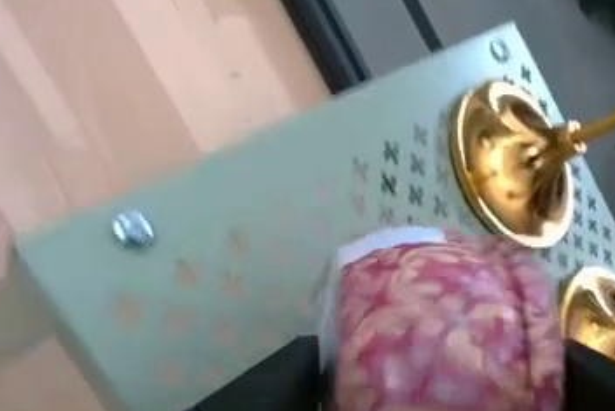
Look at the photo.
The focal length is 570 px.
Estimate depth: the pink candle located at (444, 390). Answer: 0.080 m
